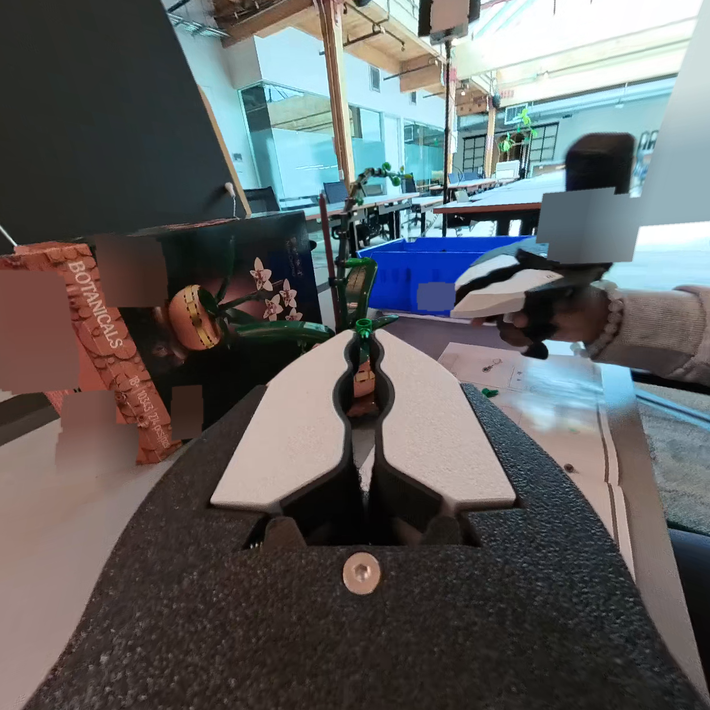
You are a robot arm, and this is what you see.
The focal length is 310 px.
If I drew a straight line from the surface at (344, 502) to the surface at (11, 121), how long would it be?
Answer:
approx 43.5 cm
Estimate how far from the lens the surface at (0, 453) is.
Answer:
Depth: 33.2 cm.
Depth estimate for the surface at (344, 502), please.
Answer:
Around 7.8 cm.
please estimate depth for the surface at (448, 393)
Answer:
9.1 cm or so.
